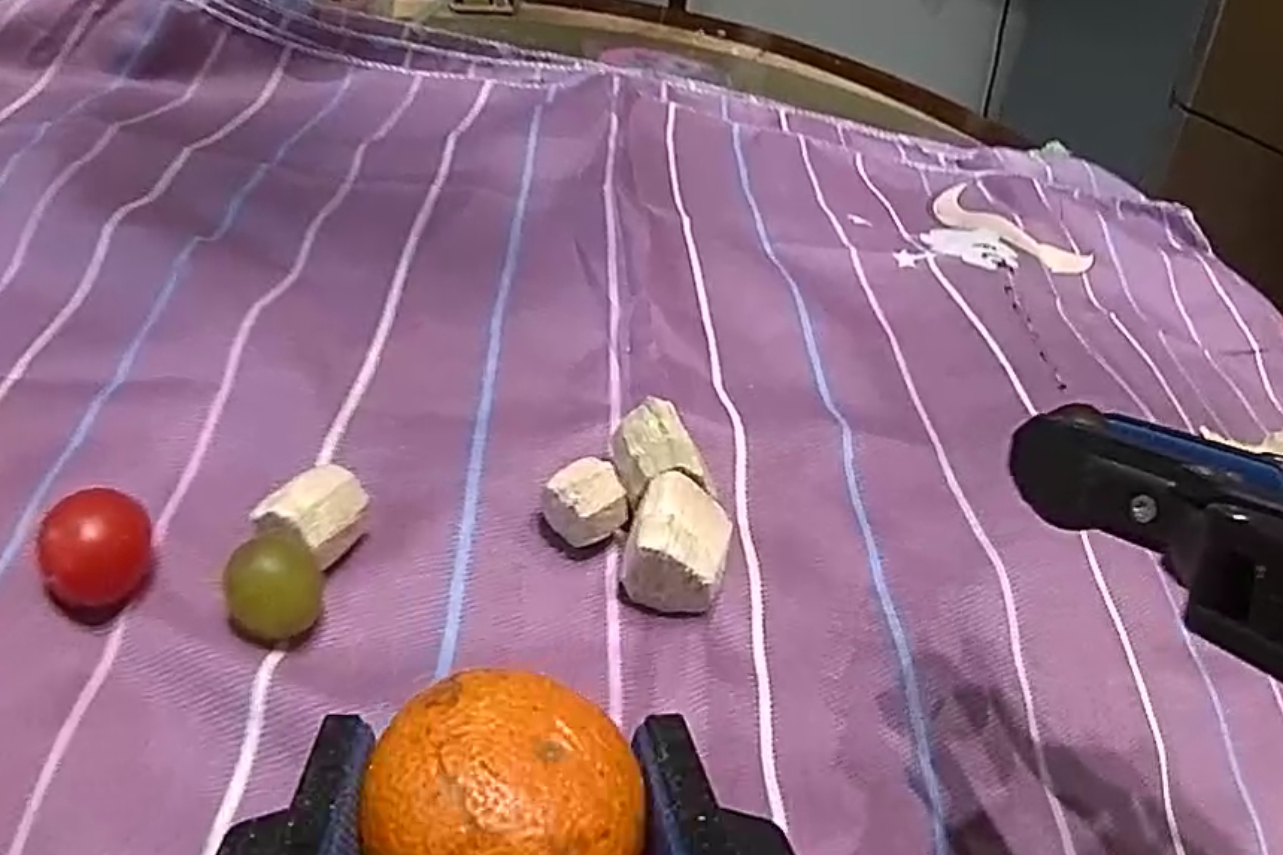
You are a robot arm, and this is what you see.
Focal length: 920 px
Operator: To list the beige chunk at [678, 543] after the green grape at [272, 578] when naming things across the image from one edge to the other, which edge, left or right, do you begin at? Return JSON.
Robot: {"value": "left"}
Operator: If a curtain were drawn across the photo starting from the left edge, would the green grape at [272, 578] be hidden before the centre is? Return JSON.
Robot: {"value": "yes"}
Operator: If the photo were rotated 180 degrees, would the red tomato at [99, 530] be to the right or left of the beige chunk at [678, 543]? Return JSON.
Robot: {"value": "right"}
